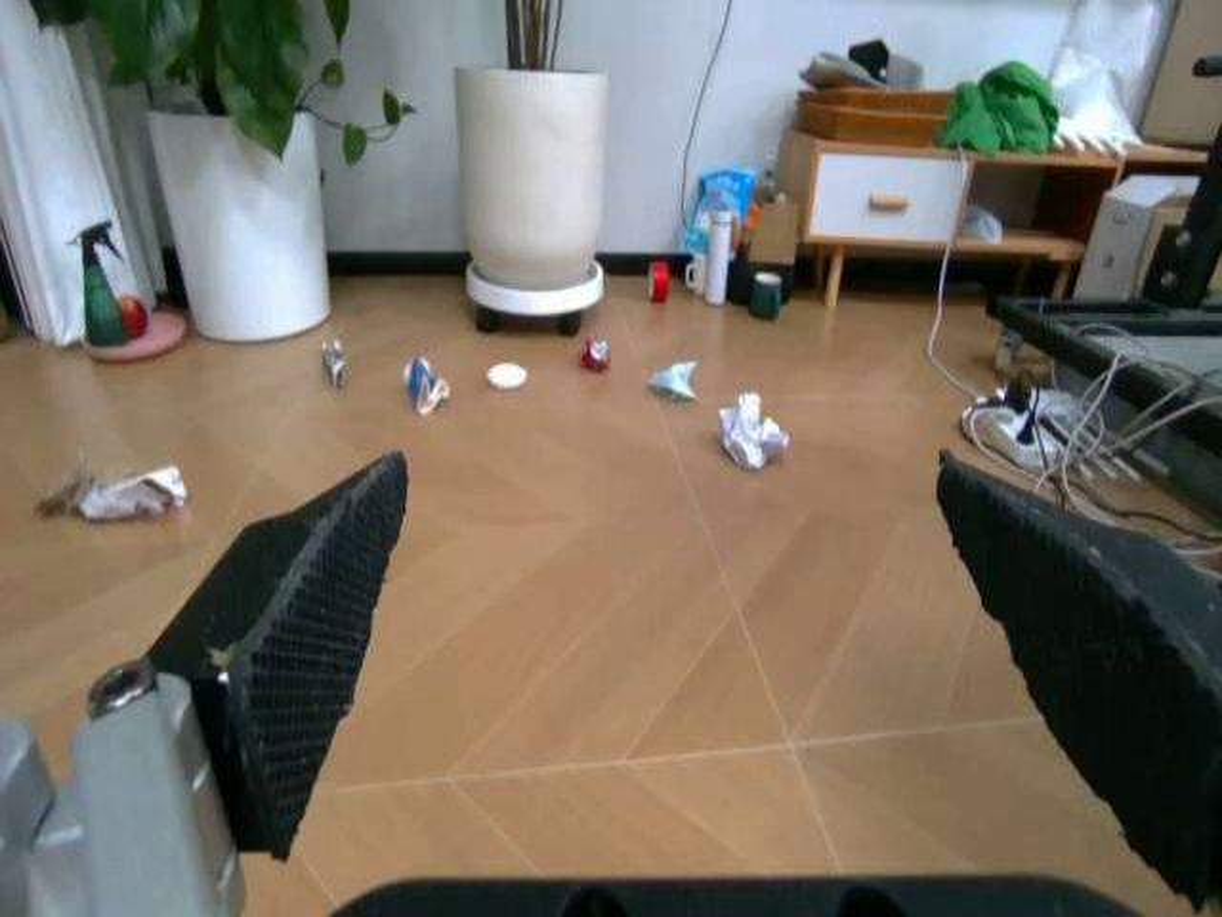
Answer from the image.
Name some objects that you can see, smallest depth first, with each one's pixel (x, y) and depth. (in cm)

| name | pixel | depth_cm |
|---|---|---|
| crumpled plastic wrapper | [157, 491] | 97.3 |
| crumpled plastic wrapper | [753, 440] | 117.8 |
| white power strip | [999, 428] | 126.5 |
| crumpled plastic wrapper | [426, 390] | 130.4 |
| green spray bottle | [102, 312] | 138.8 |
| crumpled plastic wrapper | [674, 381] | 138.8 |
| crumpled plastic wrapper | [333, 356] | 139.9 |
| white round lid | [501, 375] | 140.9 |
| large white plant pot | [247, 222] | 143.9 |
| large white plant pot | [531, 142] | 145.0 |
| crushed red can | [594, 354] | 146.4 |
| dark green cup | [766, 293] | 178.0 |
| wooden cabinet | [852, 197] | 178.8 |
| green cloth | [1012, 107] | 181.0 |
| white bottle | [720, 234] | 183.0 |
| red tape roll | [659, 274] | 185.6 |

